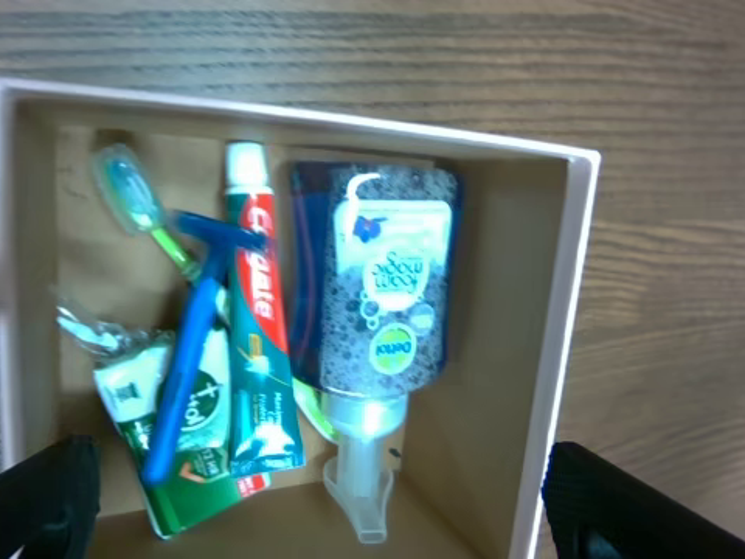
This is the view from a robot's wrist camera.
The left/right gap between the gripper fingers and the container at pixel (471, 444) measures 2.8 inches to the right.
Before approaching the green packet at pixel (202, 489), the arm must first move 2.2 inches to the left and 4.5 inches down.
The axial distance from the jaws to the container is 4.5 inches.
The estimated depth of the green packet at pixel (202, 489) from the camera is 9.0 inches.
